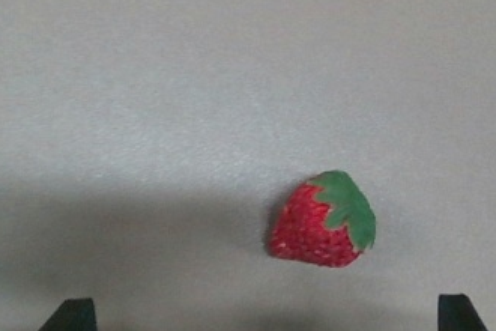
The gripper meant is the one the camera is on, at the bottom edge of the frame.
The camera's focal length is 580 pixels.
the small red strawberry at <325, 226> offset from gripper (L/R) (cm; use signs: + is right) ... 1.7
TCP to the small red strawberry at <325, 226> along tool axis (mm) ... 25
